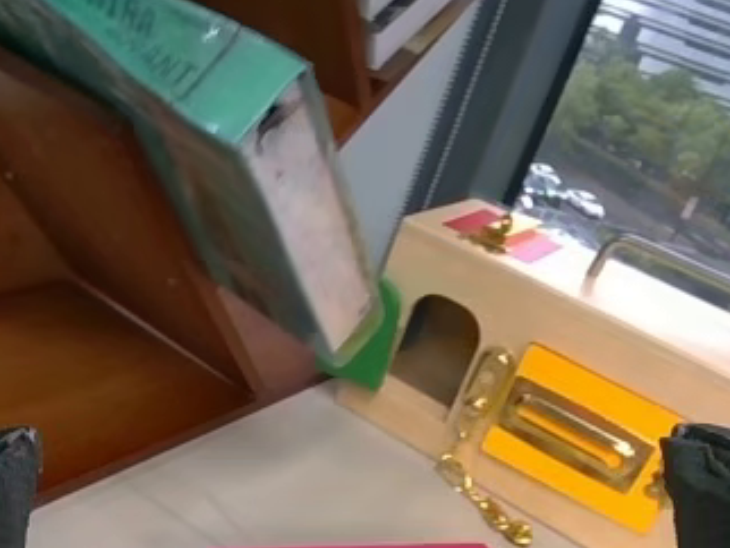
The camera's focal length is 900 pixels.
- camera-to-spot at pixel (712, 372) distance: 0.420 metres.
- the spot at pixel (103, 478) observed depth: 0.372 metres.
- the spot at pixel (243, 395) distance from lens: 0.457 metres.
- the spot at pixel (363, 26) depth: 0.400 metres.
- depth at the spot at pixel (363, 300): 0.330 metres.
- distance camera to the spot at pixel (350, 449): 0.464 metres.
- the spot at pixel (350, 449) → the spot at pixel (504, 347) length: 0.095 metres.
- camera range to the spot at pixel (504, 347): 0.457 metres.
